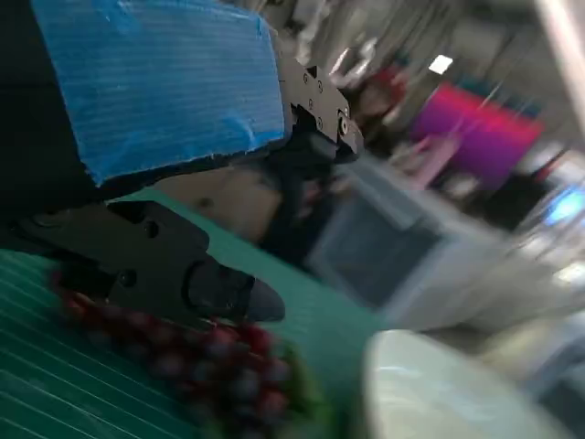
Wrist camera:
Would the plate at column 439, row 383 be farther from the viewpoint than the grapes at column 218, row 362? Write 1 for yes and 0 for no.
1
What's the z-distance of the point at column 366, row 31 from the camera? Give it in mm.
Roughly 4204 mm from the viewpoint.
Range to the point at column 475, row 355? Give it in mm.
Around 2380 mm.
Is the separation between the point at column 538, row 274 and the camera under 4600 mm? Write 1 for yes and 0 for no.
1
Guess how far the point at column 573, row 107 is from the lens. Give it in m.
The point at column 573, row 107 sits about 3.928 m away.
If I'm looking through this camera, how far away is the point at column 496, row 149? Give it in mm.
Approximately 1676 mm.
